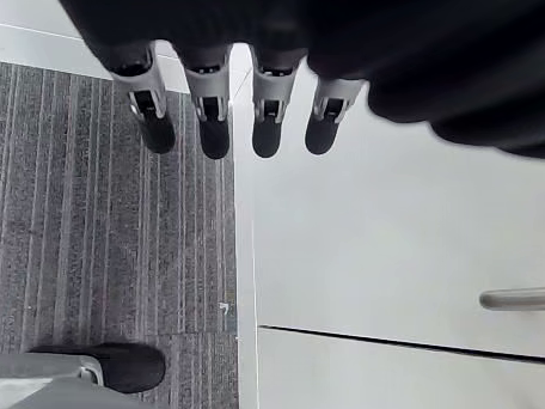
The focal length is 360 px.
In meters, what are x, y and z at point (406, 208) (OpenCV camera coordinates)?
(0.089, 0.002, 0.242)

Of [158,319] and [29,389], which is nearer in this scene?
[29,389]

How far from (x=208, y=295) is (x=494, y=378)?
1.657ft

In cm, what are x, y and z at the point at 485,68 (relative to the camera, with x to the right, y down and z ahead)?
(3.9, -2.5, 6.5)

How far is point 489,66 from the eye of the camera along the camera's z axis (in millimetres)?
64

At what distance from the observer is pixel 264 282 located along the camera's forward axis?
1.701 feet

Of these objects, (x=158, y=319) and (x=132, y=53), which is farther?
(x=158, y=319)

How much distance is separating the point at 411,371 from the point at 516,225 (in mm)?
115

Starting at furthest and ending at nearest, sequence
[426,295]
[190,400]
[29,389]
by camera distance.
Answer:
[190,400] > [29,389] > [426,295]

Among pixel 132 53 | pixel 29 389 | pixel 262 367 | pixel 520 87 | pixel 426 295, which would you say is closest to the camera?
pixel 520 87

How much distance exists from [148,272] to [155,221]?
0.275 feet

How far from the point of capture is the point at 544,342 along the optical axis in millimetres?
157

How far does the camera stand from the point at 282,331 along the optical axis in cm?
44.2

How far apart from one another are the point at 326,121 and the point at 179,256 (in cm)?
52.2

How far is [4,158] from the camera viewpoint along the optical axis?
559 mm

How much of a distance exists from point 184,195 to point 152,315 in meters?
0.20

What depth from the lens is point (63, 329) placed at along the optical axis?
549mm

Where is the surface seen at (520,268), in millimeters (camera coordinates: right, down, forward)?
(114, 29, 168)

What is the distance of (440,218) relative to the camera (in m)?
0.21

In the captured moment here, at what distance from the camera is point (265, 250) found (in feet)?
1.70

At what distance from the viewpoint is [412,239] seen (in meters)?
0.24

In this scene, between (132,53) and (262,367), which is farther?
(262,367)

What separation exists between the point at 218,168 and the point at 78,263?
0.28 meters
